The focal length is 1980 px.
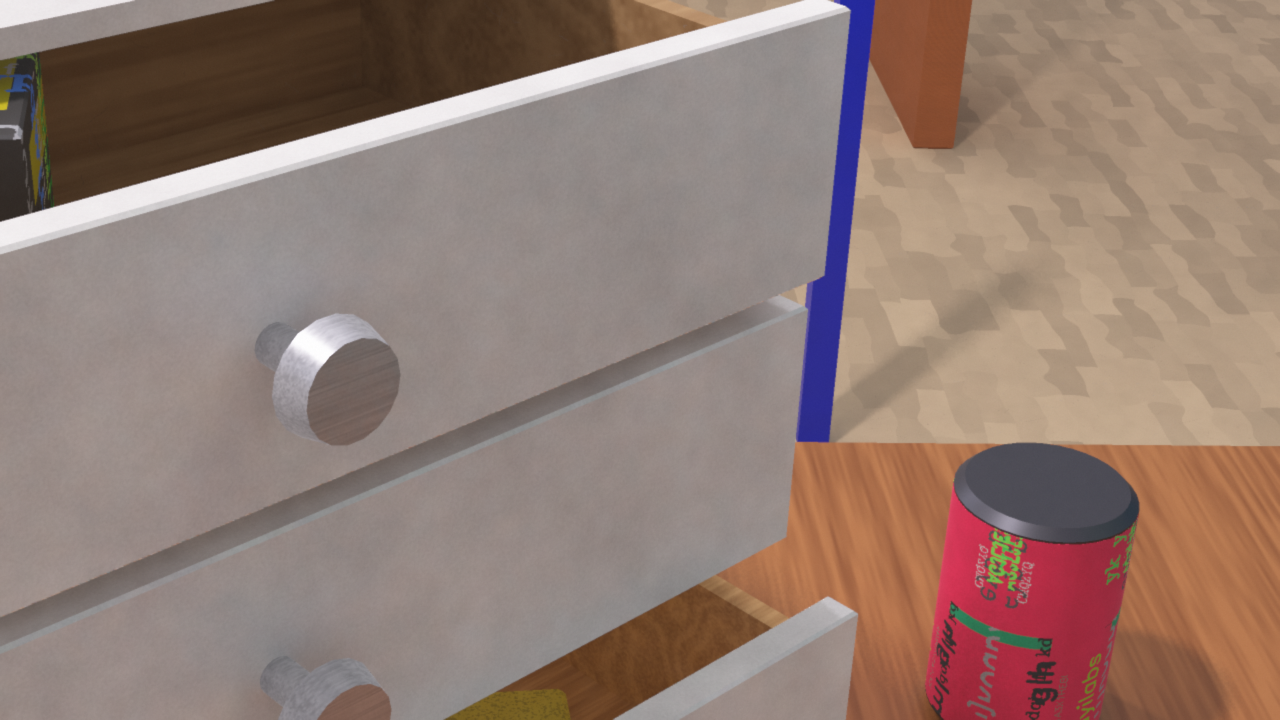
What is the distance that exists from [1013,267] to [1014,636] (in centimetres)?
209.1

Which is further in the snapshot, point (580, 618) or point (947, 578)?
point (947, 578)

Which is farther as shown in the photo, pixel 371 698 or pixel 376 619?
pixel 376 619

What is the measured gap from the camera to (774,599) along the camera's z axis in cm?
90.9

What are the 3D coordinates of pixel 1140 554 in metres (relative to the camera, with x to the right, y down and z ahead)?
(0.241, 0.094, 0.957)

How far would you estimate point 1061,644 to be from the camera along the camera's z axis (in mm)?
788

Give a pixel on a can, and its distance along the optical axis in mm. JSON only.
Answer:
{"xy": [1030, 585], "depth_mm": 776}

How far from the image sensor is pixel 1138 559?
3.126 ft

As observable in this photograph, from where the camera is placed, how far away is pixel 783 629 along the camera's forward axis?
1.908ft

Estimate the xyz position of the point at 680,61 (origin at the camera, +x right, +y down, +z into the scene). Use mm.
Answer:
(10, -73, 484)

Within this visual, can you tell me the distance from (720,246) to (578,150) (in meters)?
0.066

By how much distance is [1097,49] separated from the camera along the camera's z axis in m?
3.720

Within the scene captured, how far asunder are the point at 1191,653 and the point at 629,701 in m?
0.330

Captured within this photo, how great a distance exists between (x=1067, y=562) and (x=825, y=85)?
0.308 meters

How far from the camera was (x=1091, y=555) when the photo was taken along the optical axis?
0.771 metres

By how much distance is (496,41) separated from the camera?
61.7cm

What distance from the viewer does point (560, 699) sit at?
2.044 feet

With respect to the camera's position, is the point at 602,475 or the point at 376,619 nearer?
the point at 376,619
